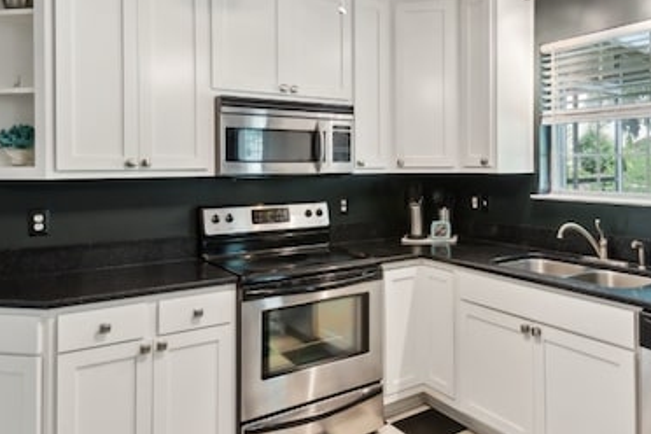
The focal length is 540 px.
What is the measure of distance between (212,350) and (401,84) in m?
1.87

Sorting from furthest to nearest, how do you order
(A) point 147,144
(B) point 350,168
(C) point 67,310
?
1. (B) point 350,168
2. (A) point 147,144
3. (C) point 67,310

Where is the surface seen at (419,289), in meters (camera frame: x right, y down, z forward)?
(0.53, 0.40, 3.03)

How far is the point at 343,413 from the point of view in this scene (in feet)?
9.18

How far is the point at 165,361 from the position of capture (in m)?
2.43

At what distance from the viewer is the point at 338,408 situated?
278 cm

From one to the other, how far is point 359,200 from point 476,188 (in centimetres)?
78

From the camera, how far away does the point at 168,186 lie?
302cm

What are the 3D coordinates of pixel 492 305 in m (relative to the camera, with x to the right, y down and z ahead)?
(0.82, 0.43, 2.59)

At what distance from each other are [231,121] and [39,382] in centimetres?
136

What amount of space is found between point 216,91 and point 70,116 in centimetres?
65

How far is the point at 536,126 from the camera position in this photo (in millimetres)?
3079

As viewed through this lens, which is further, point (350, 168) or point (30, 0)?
point (350, 168)

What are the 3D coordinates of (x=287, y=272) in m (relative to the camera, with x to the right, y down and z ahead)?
(-0.16, 0.25, 2.64)

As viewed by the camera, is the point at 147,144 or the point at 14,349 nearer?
the point at 14,349

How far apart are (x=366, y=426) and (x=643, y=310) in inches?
60.9

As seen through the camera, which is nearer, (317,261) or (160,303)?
(160,303)

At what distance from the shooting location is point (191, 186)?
10.1 feet

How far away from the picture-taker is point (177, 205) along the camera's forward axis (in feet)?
10.00

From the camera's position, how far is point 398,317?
2991mm

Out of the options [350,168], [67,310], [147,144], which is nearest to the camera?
[67,310]

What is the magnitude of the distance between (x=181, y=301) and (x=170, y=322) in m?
0.09

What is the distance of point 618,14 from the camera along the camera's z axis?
8.35 ft
